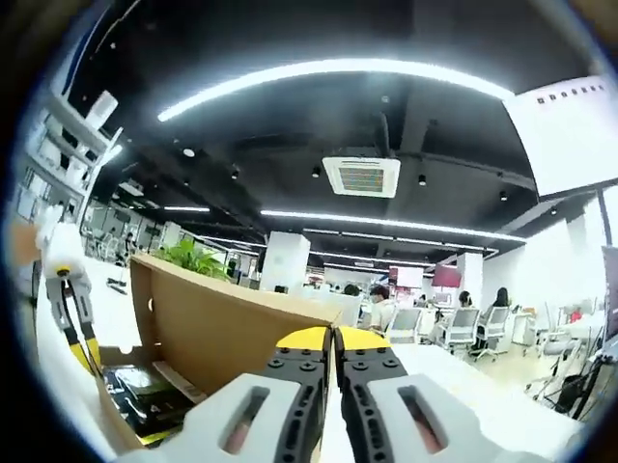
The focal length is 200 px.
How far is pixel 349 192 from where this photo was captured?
119.82 inches

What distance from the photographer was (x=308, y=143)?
8.078ft

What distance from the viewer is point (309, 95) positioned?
174.8 cm

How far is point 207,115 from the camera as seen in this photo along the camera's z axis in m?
1.95

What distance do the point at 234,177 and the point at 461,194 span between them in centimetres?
400.0

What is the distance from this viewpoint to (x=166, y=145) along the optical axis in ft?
7.91

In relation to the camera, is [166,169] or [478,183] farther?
[166,169]

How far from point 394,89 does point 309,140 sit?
4.142 feet

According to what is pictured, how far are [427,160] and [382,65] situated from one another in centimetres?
159.2

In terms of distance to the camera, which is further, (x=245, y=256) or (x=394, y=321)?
(x=245, y=256)

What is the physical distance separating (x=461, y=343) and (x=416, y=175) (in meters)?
2.58

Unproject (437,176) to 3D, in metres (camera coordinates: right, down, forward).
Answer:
(1.677, -0.885, 2.626)

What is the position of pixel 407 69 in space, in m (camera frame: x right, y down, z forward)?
(0.664, -1.356, 1.151)

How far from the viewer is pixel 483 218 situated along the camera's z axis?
339.1cm

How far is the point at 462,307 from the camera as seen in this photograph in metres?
2.25

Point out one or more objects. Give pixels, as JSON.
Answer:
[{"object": "raised lid", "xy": [232, 322]}]

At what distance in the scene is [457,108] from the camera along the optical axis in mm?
1521

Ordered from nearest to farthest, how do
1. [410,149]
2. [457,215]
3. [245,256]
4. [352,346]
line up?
[352,346] → [410,149] → [457,215] → [245,256]
